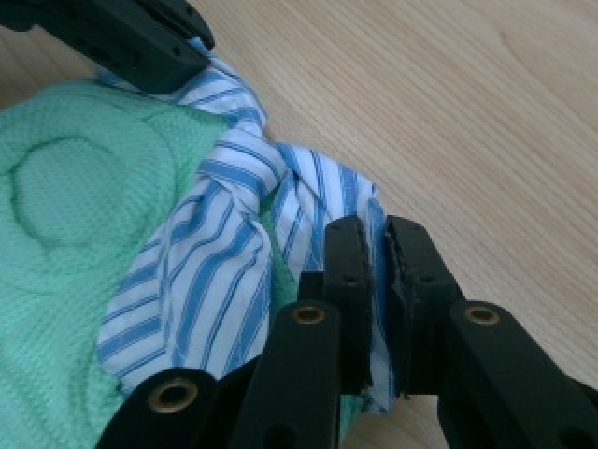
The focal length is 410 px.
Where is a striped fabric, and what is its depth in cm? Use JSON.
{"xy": [187, 313], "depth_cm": 8.9}
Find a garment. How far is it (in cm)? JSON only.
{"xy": [66, 180], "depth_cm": 13.1}
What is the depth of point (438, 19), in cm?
15.6
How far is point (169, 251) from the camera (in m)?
0.096
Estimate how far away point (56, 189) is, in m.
0.131
